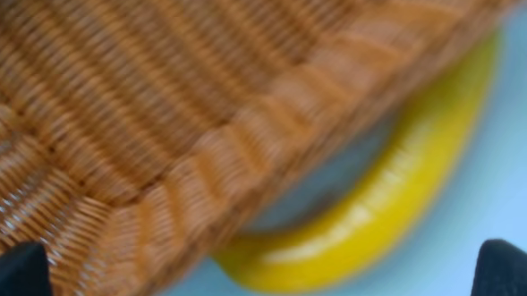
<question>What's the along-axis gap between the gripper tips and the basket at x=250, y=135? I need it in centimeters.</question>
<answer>Around 12.1 cm forward.</answer>
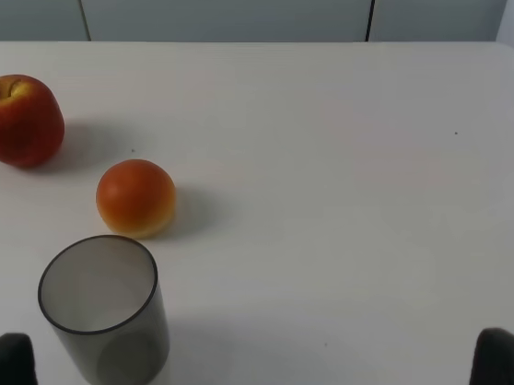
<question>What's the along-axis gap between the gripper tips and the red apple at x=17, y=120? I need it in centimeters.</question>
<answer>Around 36.8 cm forward.</answer>
